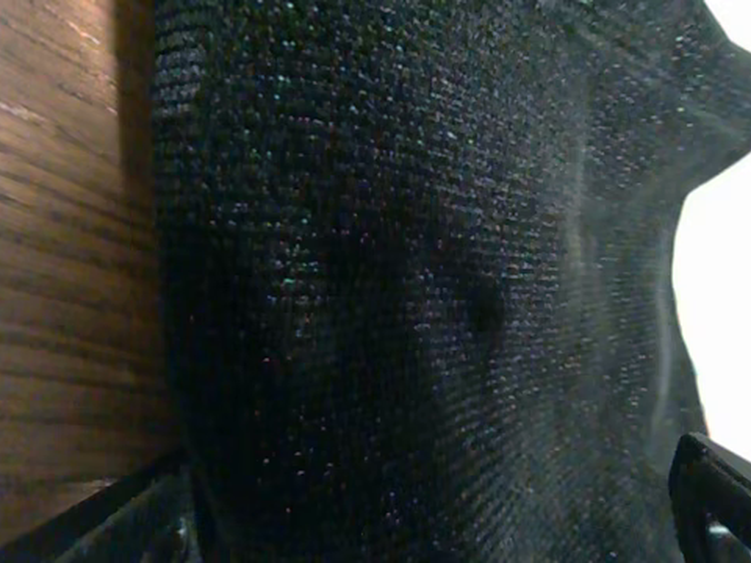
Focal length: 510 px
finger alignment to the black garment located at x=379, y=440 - 0.9cm left and 0.3cm up.
